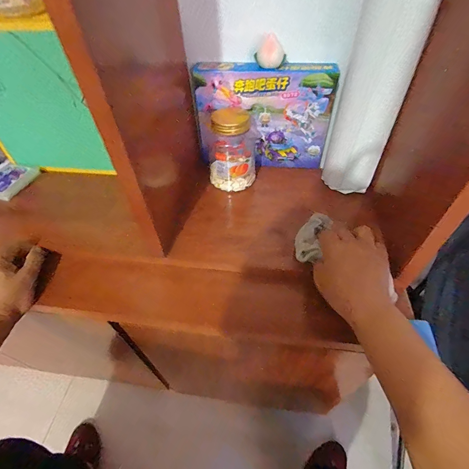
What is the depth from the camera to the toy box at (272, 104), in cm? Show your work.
Edge pixels: (192, 89), (337, 89)
Physical size across the view ≈ 26.3 cm
Apparent size = 337 - 192 = 145 px
Focal length ≈ 270 px
Distance from the camera = focal length * physical size / apparent size = 270 * 26.3 / 145 = 49.0 cm
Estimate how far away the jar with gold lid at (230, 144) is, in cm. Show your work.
Edge pixels: (234, 107), (232, 192)
Physical size across the view ≈ 15.2 cm
Apparent size = sqrt((234 - 232)^2 + (192 - 107)^2) = 85 px
Distance from the camera = focal length * physical size / apparent size = 270 * 15.2 / 85 = 48.3 cm
